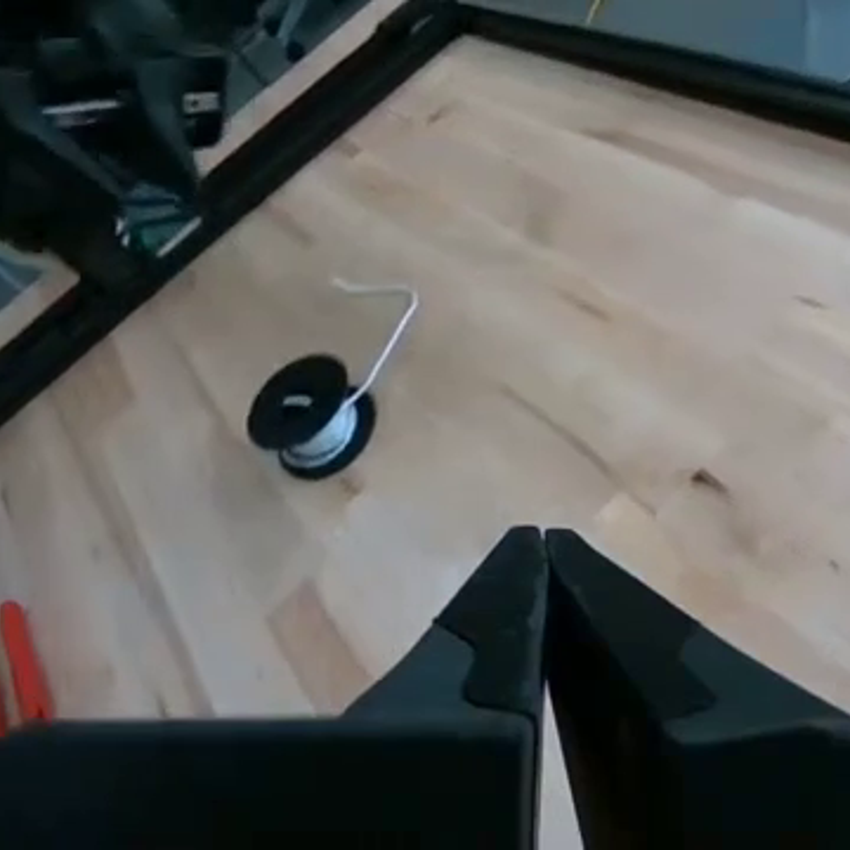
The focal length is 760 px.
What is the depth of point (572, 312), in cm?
43.5
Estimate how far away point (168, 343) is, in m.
0.599
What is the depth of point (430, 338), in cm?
47.2
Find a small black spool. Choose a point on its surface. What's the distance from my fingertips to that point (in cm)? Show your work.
Where the fingertips would meet: at (546, 557), depth ≈ 10.9 cm
Small black spool: at (298, 402), depth ≈ 43.7 cm
Ahead = object depth − fingertip depth = 43.7 − 10.9 = 32.8 cm
Right of the fingertips ≈ -11.0 cm
Down from the fingertips ≈ -3.3 cm
Distance = √(ahead² + right² + down²) = √(32.8² + (-11.0)² + (-3.3)²) = 34.8 cm
